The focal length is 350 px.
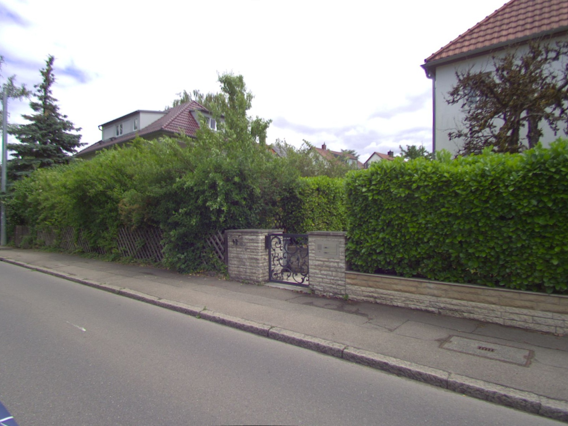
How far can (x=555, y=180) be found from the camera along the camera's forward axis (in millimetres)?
4276

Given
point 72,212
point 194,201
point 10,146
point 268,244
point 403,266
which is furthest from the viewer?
point 10,146

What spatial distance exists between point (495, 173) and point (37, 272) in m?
11.9

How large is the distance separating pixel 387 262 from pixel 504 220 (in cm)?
169

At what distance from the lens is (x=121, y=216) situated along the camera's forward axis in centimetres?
1126

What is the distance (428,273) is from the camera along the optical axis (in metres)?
5.54

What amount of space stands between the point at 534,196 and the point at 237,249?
5358mm

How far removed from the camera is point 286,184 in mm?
8749

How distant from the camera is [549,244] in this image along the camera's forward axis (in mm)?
4461

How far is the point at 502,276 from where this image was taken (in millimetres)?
5228

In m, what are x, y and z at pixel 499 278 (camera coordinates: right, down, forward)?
(2.88, 0.85, 4.99)

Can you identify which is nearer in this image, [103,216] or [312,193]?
[312,193]

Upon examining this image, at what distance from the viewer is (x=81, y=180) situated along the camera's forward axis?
1158cm

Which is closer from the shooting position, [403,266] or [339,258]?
[403,266]

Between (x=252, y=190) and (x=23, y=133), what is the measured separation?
19657 millimetres

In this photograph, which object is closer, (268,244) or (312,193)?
(268,244)

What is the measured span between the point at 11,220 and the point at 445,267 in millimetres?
22683

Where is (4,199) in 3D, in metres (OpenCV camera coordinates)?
(-15.99, -0.76, 19.14)

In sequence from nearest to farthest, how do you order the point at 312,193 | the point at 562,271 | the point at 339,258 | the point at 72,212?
1. the point at 562,271
2. the point at 339,258
3. the point at 312,193
4. the point at 72,212

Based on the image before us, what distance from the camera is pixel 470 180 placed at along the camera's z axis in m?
4.82

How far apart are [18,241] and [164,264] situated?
14.8 meters

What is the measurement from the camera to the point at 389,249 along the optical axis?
18.6 feet

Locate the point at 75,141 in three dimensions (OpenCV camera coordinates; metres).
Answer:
(-13.01, -4.36, 21.20)
